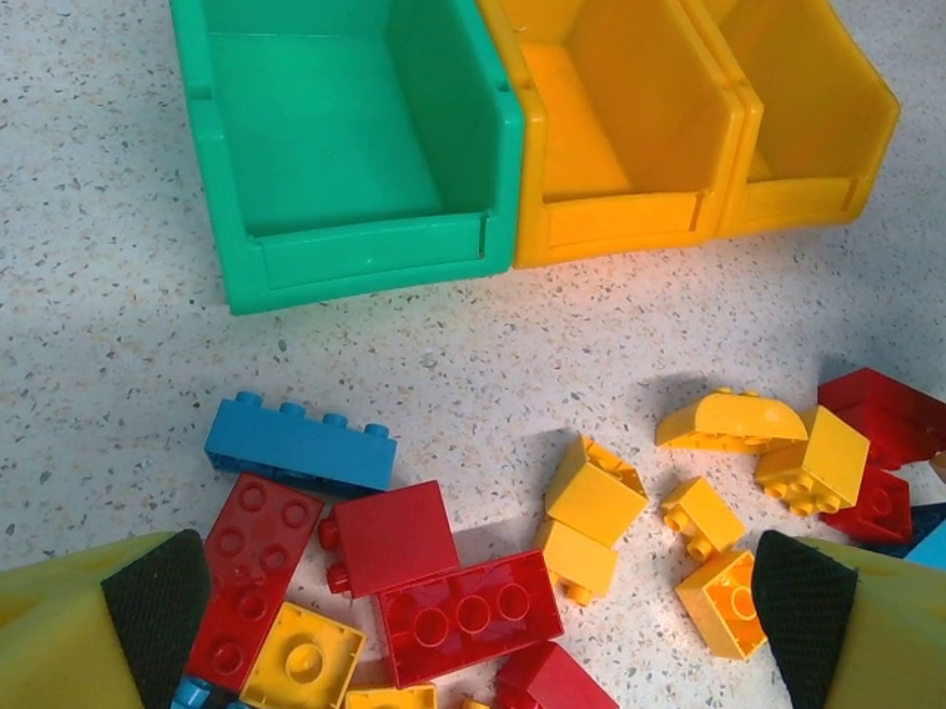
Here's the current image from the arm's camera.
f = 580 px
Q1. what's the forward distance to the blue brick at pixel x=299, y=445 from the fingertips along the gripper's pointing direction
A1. 3.8in

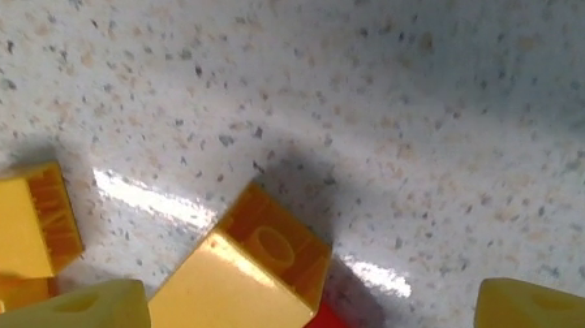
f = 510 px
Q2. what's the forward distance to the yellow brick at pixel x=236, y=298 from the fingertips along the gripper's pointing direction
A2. 0.8in

